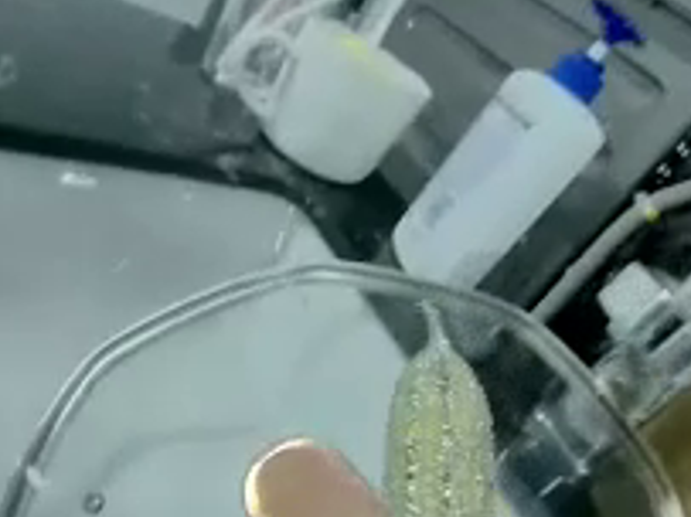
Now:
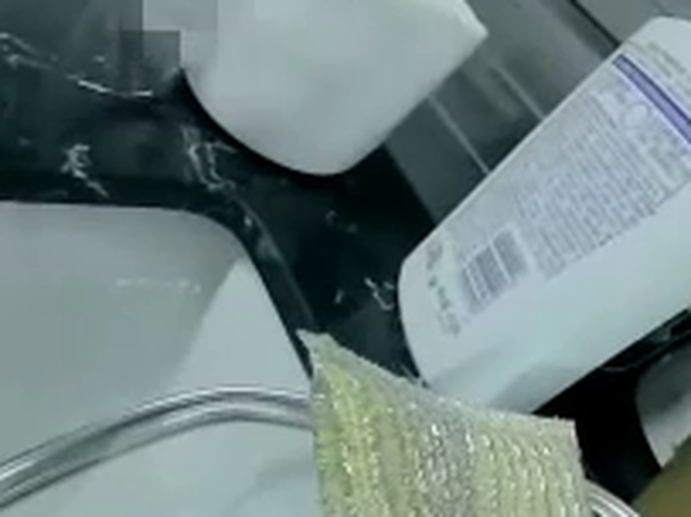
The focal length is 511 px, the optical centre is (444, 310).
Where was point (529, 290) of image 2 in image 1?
[456, 214]
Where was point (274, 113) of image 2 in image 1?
[315, 149]
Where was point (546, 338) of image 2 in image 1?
[468, 237]
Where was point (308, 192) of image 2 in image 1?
[339, 191]
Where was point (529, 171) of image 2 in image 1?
[454, 160]
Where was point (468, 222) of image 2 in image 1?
[426, 194]
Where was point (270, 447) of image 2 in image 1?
[326, 303]
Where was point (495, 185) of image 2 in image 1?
[439, 173]
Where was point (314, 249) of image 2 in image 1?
[347, 219]
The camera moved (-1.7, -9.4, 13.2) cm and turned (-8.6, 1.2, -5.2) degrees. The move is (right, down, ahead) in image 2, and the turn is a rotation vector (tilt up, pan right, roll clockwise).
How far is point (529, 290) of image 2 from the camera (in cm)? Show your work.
Match in image 1: (456, 214)
Lens distortion: small
Corrected for the turn = (456, 214) rotated by (8.6, -1.2, 5.2) degrees = (458, 133)
Parallax in y = 133 - 290 = -157 px
Pixels from centre = 133 - 310 = -177 px
Depth = (focal length * move down - pixels from centre * move ahead) / parallax = (511 * (-9.4) - (-177) * 13.2) / (-157) = (-4803.4 - (-2336.4)) / (-157) = -2467 / (-157) = 15.7 cm
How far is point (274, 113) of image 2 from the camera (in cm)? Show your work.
Match in image 1: (315, 149)
Lens distortion: too large to triangulate
Estimated depth ~ 17.8 cm
